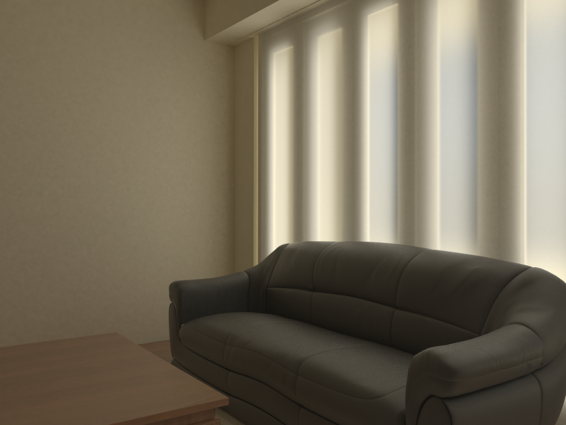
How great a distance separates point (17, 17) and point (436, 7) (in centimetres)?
296

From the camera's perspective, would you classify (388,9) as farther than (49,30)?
No

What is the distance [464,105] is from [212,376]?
80.6 inches

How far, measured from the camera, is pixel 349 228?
3.72 metres

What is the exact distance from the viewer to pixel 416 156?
3232mm

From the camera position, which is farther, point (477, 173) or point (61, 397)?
point (477, 173)

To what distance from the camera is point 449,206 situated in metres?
3.04

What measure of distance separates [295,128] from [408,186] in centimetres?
123

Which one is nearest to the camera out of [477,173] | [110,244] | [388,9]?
[477,173]

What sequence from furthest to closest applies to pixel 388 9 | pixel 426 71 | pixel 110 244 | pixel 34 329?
pixel 110 244
pixel 34 329
pixel 388 9
pixel 426 71

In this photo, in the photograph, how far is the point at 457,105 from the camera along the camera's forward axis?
2988 millimetres

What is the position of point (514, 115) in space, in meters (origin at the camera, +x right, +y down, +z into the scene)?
(1.15, -0.48, 2.71)

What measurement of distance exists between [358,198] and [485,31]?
4.22ft

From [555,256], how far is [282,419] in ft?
4.84

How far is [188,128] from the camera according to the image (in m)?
4.77

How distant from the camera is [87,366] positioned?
2.25 m

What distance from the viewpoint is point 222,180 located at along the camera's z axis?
4.97m

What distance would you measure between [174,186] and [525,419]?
3.38 meters

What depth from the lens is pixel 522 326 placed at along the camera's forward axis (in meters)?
2.14

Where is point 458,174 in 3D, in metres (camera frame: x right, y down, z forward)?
(0.95, -0.20, 2.99)

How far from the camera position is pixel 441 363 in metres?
1.82

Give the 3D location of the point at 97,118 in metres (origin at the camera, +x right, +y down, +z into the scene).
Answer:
(-1.46, -0.74, 4.32)
